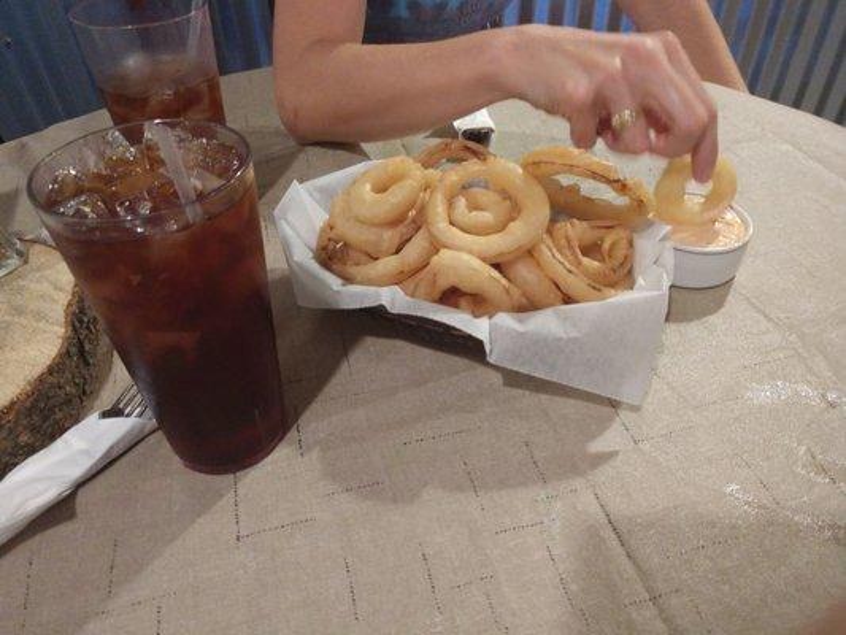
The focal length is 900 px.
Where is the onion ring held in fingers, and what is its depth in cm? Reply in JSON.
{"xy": [694, 205], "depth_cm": 60.9}
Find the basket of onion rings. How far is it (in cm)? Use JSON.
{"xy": [494, 257], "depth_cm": 53.4}
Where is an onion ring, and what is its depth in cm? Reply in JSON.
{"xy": [592, 172], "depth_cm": 57.3}
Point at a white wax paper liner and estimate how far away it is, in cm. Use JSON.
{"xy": [507, 337], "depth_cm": 52.8}
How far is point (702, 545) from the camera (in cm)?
46.6
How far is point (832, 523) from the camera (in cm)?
47.4
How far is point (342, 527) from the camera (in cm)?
47.7
